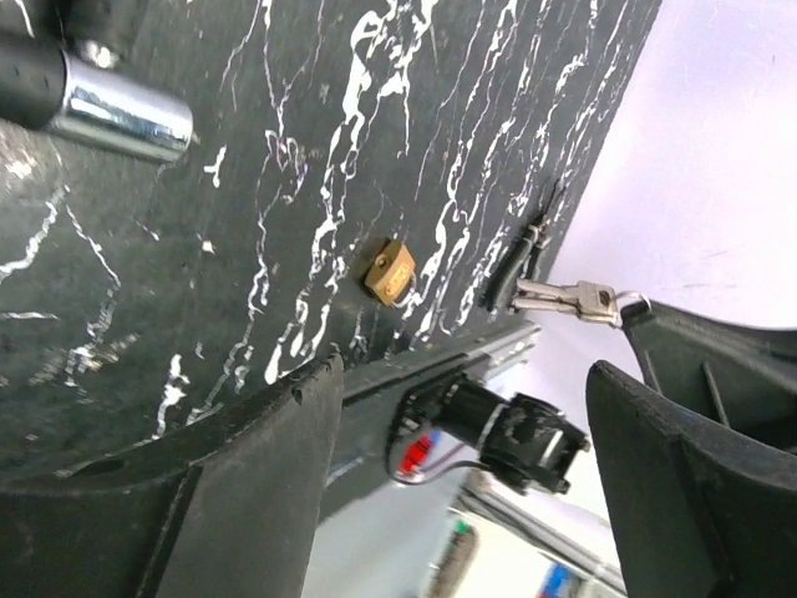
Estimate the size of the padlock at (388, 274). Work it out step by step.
Physical span ≈ 3.6 cm
Edges: (374, 293), (407, 251)
Span in pixels = sqrt((407 - 374)^2 + (293 - 251)^2) = 53 px
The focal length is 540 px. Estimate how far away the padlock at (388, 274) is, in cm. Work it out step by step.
Depth = focal length * physical span / span in pixels = 540 * 3.6 / 53 = 36.7 cm
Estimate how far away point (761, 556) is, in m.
0.060
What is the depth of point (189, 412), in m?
0.263
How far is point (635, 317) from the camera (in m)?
0.210
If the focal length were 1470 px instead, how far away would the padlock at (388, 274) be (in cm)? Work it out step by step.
Depth = focal length * physical span / span in pixels = 1470 * 3.6 / 53 = 99.8 cm
